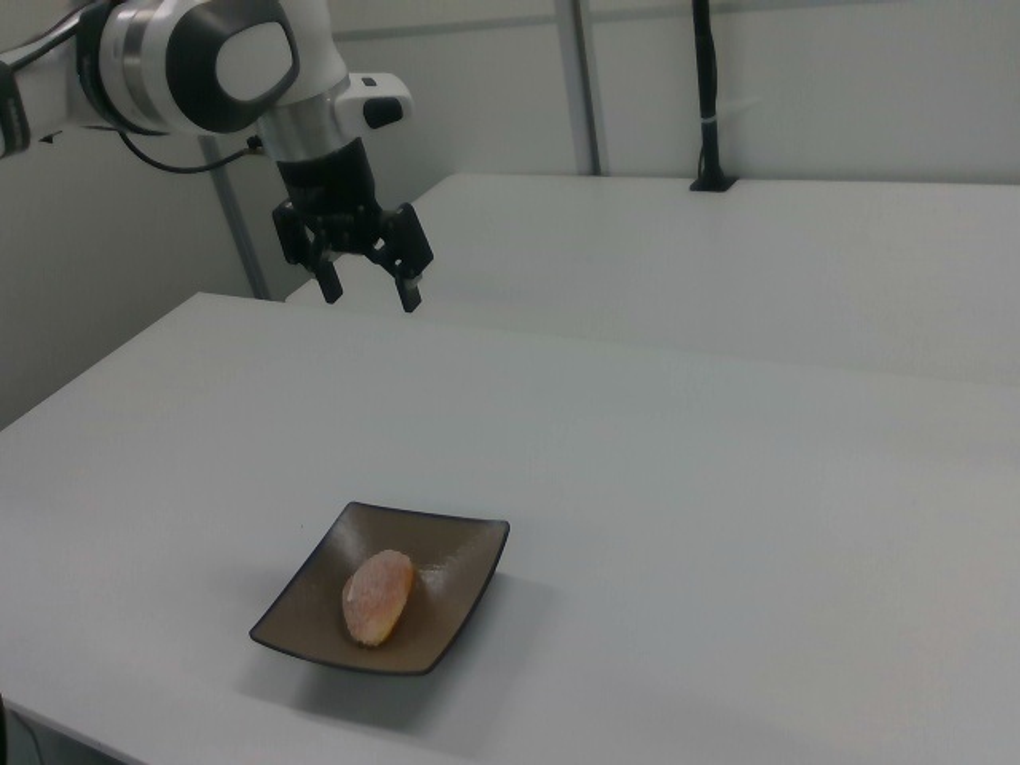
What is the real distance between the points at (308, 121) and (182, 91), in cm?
12.4
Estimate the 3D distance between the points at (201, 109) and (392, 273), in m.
0.24
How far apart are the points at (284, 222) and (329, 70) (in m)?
0.17
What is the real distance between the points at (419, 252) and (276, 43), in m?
0.23
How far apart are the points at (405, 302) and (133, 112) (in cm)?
28.4
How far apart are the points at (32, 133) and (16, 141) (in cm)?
1.5
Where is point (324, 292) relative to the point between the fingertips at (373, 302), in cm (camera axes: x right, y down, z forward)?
-4.8, -1.0, 0.5
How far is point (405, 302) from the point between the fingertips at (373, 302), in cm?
5.1
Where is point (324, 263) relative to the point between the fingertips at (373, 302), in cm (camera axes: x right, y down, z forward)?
-4.7, -3.6, -0.2
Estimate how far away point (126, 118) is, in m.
0.71
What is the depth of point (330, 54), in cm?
76.8
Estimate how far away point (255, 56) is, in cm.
68.6
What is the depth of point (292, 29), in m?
0.73
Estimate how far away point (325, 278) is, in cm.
92.6
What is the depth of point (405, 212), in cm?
83.7
